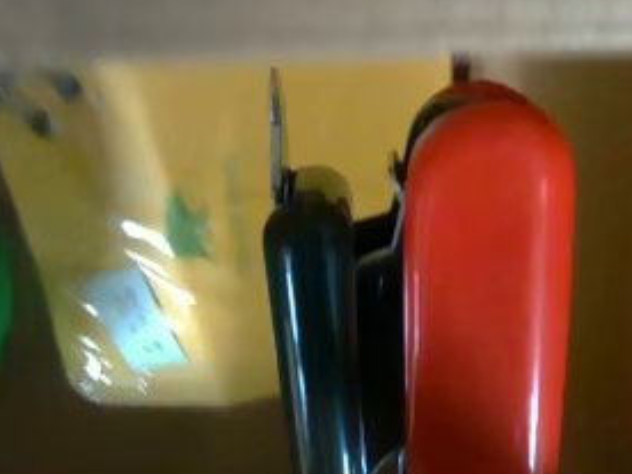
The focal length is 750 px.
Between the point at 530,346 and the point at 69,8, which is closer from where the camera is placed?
the point at 69,8

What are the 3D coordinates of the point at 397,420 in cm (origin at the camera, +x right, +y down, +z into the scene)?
(0.9, 2.0, 8.0)

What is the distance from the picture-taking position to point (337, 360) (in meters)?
0.075

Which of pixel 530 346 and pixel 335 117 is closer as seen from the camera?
pixel 530 346

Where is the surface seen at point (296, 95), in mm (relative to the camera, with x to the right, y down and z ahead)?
(-3, -25, 132)

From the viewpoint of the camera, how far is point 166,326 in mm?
148

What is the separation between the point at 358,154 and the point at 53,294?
62mm

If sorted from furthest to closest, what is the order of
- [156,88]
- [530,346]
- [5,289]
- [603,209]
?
[5,289] > [156,88] > [603,209] > [530,346]

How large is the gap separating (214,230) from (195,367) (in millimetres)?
32

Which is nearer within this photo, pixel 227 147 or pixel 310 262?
pixel 310 262

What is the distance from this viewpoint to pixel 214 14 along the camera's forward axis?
4.4cm

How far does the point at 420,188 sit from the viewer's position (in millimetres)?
64

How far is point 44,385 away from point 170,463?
0.035 metres

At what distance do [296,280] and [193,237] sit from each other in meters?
0.068

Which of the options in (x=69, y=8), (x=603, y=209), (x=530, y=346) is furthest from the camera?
(x=603, y=209)

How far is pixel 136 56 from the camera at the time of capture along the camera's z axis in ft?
0.148

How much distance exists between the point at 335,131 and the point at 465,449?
7.7 cm

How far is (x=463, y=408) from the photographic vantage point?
0.070 meters

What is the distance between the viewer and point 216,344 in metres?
0.151

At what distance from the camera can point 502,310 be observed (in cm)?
6.6

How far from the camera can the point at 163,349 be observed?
0.495 ft

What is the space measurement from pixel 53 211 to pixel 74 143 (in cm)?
1.4

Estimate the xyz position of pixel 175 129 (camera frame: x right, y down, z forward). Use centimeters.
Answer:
(-2.3, -1.8, 12.8)
